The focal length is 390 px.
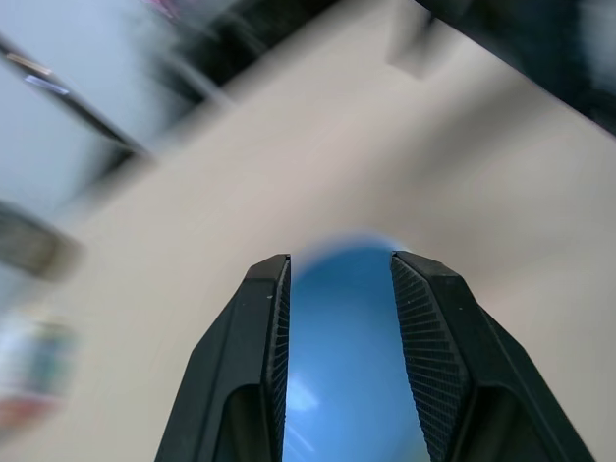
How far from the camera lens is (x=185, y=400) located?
0.199 ft

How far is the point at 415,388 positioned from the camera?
84 millimetres

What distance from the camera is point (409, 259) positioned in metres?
0.096

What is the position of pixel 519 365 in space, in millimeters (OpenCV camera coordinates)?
(34, 22, 62)

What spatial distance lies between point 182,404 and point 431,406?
0.045m

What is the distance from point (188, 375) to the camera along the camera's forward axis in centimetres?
6.3

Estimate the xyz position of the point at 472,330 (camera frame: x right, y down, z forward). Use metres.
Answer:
(0.028, 0.017, 0.065)

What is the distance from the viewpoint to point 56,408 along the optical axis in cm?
44.3

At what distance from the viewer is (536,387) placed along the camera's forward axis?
2.38 inches

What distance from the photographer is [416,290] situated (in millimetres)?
83

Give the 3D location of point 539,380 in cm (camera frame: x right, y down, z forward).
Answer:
(3.7, 2.4, 6.1)

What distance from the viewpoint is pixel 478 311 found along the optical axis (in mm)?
69

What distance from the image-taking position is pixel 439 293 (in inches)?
2.87
